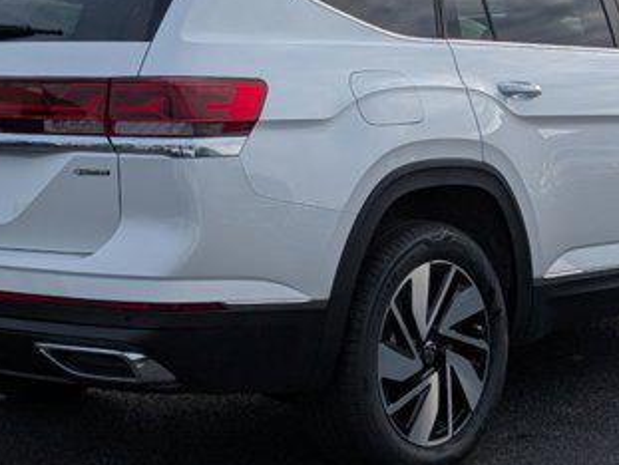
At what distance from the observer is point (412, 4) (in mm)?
4559

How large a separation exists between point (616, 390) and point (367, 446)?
1.68m

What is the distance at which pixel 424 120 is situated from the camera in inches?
170

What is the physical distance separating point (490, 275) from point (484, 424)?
0.49m

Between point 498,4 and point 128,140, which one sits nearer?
point 128,140

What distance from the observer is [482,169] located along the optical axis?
4530 millimetres

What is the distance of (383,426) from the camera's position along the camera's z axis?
4301 mm

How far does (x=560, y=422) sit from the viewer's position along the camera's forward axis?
5187 mm

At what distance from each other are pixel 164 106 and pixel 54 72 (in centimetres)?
35

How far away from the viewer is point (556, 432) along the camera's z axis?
199 inches

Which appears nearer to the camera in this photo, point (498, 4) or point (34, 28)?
point (34, 28)

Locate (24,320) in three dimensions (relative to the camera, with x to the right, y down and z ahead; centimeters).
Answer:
(-77, 24, 394)

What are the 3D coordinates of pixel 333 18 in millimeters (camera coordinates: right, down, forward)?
(70, -632, 4245)

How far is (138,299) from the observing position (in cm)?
380

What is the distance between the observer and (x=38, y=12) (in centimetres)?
417

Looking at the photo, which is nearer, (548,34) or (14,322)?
(14,322)

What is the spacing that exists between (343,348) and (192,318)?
0.56 meters

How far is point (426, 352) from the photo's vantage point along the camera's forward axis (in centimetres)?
446

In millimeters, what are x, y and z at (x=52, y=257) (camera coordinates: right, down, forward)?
(-695, 67, 3937)

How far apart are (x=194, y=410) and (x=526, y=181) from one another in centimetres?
156

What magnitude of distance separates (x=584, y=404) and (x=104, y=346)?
7.45 feet
